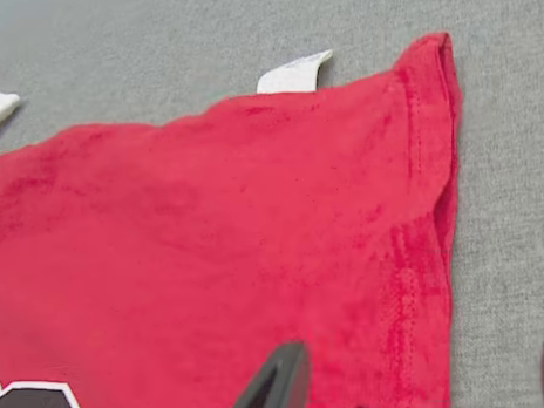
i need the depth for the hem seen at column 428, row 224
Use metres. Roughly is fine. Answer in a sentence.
The distance from the camera to the hem seen at column 428, row 224 is 0.18m.
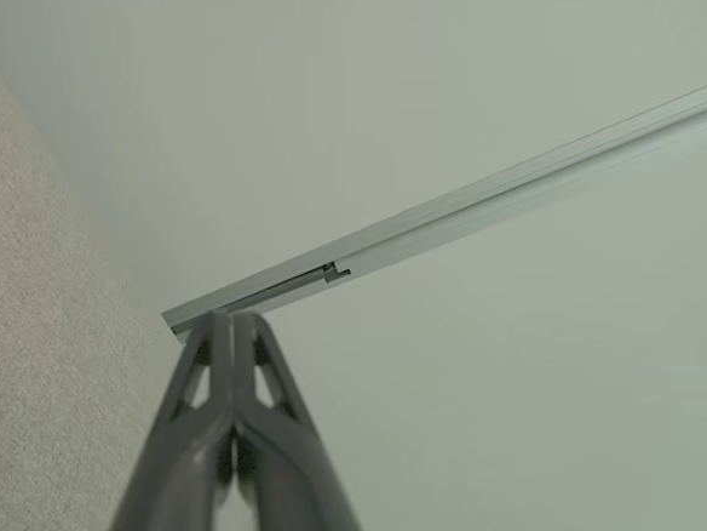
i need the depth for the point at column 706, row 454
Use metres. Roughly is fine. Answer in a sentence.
The distance from the camera to the point at column 706, row 454 is 1.06m.
